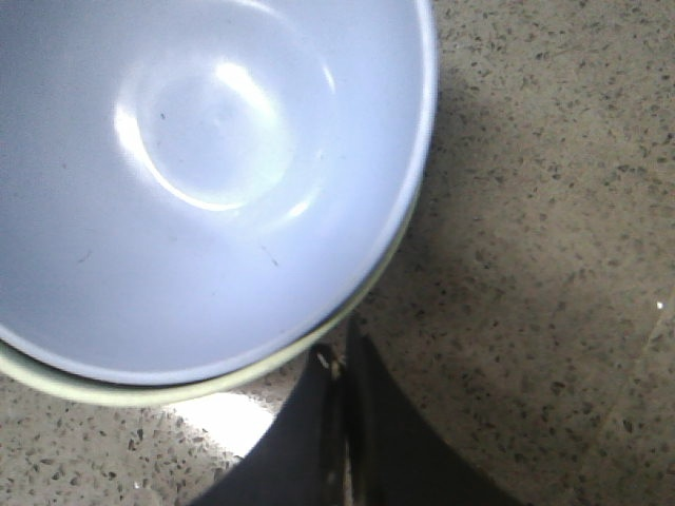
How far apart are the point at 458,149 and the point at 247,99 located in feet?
0.240

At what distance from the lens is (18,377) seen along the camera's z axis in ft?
0.378

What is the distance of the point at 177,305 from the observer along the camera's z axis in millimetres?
135

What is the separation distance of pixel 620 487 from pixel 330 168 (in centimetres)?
12.2

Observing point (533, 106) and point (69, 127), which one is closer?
point (69, 127)

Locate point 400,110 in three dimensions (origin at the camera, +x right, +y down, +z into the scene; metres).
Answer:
(0.014, -0.031, 0.122)

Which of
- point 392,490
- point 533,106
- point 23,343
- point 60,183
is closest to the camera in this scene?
point 392,490

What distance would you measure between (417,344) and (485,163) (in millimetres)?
66

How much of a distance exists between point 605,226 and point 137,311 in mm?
144

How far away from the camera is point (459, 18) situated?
0.195m

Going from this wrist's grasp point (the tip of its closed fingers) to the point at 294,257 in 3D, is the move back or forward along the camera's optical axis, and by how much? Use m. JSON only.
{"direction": "forward", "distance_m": 0.021}

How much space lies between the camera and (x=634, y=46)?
0.185 meters

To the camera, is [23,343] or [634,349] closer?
[23,343]

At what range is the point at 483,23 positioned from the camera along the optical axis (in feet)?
0.633

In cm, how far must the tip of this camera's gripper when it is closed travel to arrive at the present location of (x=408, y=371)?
4.8

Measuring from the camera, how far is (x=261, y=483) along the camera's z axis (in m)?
0.066

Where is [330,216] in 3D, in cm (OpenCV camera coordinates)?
(-0.3, -0.7, 13.9)

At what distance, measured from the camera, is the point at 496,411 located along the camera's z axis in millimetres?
155

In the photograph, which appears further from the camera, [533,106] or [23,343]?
[533,106]

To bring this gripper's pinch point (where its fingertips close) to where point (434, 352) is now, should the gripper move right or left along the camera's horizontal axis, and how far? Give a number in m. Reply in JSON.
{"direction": "right", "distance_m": 0.028}

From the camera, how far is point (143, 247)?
15.0cm

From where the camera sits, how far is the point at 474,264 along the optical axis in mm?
168

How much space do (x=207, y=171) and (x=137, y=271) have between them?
0.129ft

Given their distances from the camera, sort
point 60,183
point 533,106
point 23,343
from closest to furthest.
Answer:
1. point 23,343
2. point 60,183
3. point 533,106

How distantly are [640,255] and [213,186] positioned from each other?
13.6 cm

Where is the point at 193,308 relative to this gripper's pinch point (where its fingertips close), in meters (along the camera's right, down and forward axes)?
(-0.039, -0.015, 0.017)

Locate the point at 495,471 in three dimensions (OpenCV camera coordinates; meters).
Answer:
(0.044, 0.066, 0.150)
